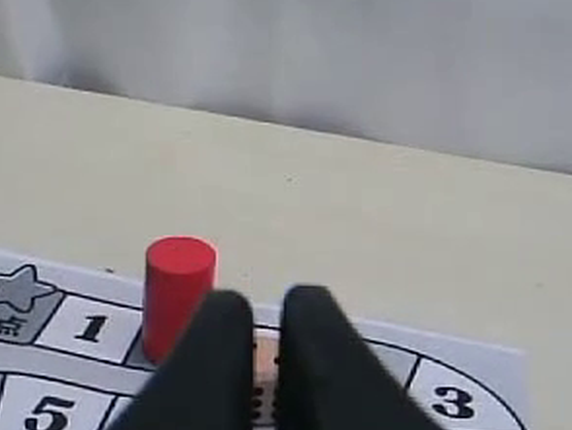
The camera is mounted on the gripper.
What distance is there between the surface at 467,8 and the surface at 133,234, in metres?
0.291 m

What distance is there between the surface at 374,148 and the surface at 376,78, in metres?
0.053 m

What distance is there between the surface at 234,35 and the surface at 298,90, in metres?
0.065 m

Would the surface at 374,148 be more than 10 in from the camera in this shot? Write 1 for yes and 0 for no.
1

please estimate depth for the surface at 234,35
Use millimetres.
725 mm

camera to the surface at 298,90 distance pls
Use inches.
29.1 in

